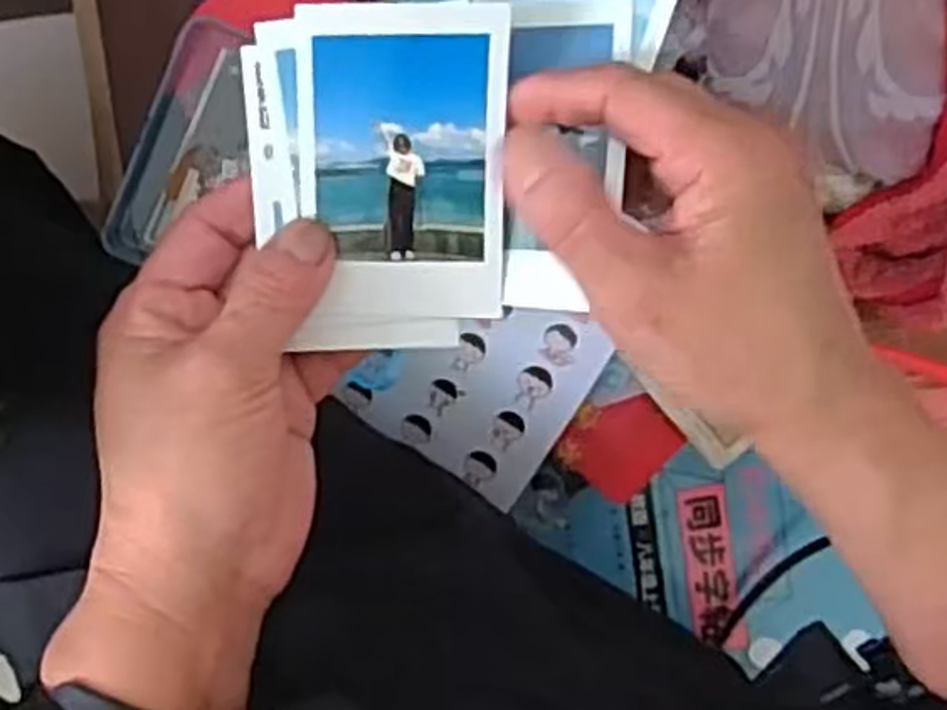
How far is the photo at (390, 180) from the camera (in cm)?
29.0
